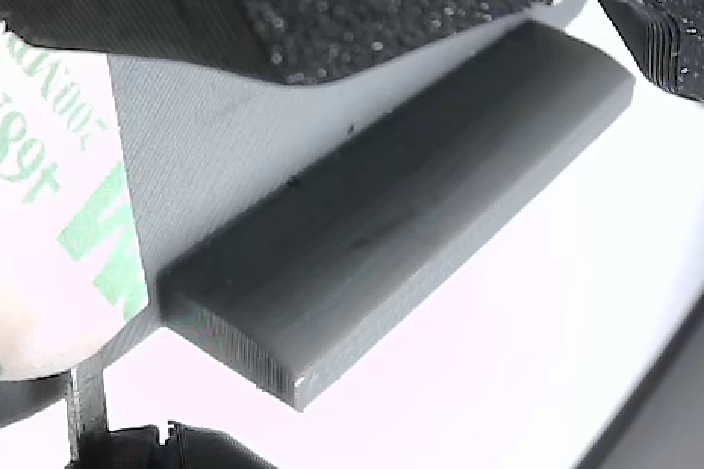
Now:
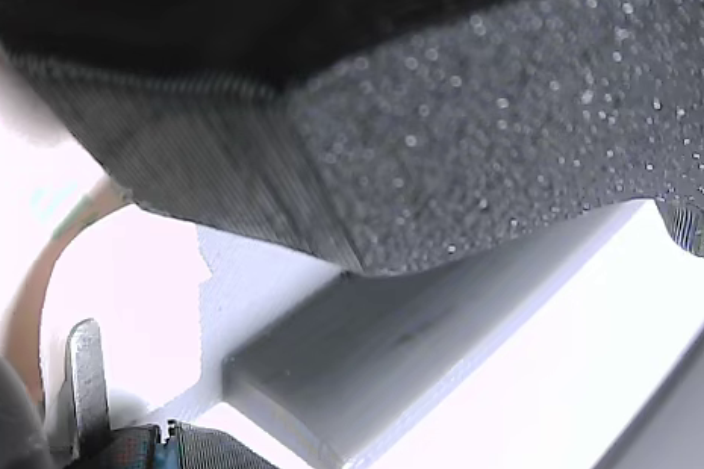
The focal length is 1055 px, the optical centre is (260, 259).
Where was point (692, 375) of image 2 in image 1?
[686, 351]
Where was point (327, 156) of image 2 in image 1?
out of view
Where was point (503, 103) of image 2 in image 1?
out of view
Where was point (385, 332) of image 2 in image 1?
[338, 237]
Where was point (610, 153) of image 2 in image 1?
out of view
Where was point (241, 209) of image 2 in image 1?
[123, 7]
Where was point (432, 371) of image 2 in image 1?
[393, 276]
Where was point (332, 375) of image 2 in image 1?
[280, 284]
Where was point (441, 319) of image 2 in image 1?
[401, 223]
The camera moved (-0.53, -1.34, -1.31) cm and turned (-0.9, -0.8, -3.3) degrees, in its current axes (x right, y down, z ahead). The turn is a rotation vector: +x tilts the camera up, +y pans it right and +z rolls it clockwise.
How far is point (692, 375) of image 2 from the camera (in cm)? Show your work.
Same point in image 1: (686, 351)
Lens distortion: too large to triangulate
Depth by eye ~ 79.8 cm
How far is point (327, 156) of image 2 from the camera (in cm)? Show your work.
Same point in image 1: out of view, so can't triangulate
Depth by eye ~ 6.3 cm
